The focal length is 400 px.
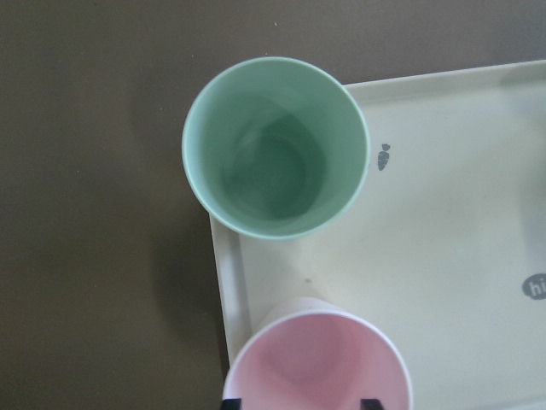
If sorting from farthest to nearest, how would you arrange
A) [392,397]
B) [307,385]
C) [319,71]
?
[307,385] > [392,397] > [319,71]

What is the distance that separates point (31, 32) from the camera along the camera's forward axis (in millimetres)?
247

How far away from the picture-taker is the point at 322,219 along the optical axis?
0.17 metres

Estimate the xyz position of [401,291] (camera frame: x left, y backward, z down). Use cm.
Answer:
(-8.0, -24.9, 5.3)

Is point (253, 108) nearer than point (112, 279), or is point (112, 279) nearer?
point (253, 108)

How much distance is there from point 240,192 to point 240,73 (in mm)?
90

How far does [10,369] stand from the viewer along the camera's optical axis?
23.6 centimetres

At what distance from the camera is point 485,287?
0.25 meters

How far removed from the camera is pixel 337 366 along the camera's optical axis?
0.23 metres

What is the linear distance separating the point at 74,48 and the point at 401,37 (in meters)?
0.21

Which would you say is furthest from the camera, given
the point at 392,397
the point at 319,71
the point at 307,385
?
the point at 307,385

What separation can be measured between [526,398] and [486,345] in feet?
0.14

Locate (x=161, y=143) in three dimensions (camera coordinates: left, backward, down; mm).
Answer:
(70, -247, -40)

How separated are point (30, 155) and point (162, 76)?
9.4cm

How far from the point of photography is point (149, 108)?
0.25 m

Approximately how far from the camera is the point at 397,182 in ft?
0.83

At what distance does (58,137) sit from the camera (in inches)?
9.62

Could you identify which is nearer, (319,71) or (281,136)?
(319,71)

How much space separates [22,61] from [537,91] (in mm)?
330

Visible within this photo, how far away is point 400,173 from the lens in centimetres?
25.3

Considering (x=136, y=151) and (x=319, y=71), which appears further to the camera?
(x=136, y=151)

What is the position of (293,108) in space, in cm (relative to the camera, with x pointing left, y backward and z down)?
(-1.1, -21.0, -5.2)

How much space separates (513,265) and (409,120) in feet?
0.38
